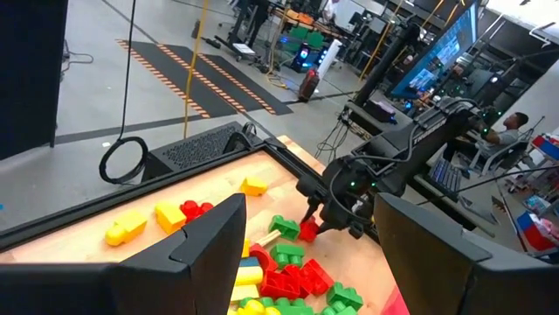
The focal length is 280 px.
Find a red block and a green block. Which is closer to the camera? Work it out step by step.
Red block: at (280, 284), depth ≈ 48.7 cm
Green block: at (286, 226), depth ≈ 61.1 cm
Depths: 48.7 < 61.1
Answer: red block
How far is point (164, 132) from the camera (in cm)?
206.4
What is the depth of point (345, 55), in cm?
470.7
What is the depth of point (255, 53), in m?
4.406
